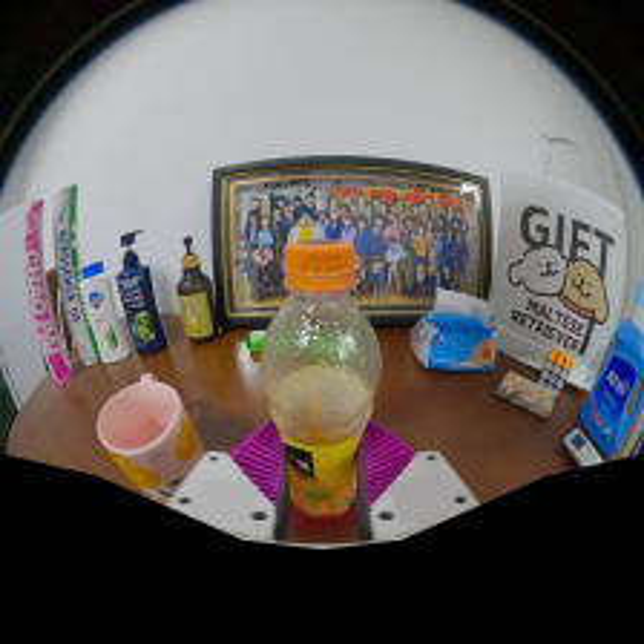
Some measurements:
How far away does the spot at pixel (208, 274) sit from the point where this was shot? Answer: 57.2 cm.
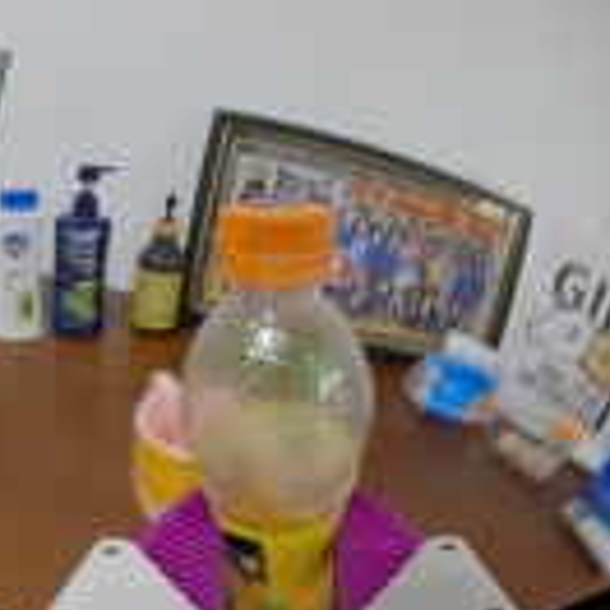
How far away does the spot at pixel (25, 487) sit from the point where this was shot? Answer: 26.6 cm.
